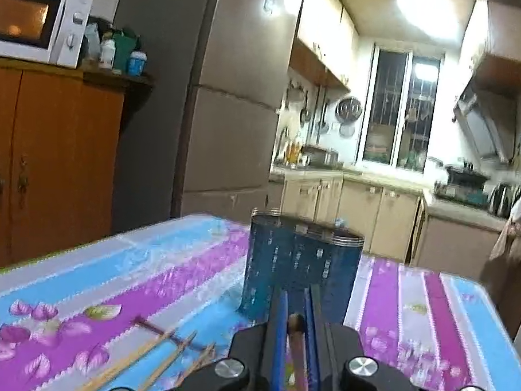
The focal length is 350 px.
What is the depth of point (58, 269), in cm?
46.5
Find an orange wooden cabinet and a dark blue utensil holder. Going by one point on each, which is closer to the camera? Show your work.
Orange wooden cabinet: at (2, 157), depth: about 67.6 cm
Dark blue utensil holder: at (300, 266), depth: about 42.6 cm
Compare the depths: 42.6 < 67.6
Answer: dark blue utensil holder
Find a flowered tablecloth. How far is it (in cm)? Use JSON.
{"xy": [180, 278], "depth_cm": 54.6}
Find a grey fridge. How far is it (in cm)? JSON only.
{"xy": [208, 77], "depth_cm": 105.3}
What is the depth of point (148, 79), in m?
1.061
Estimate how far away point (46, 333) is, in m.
0.315
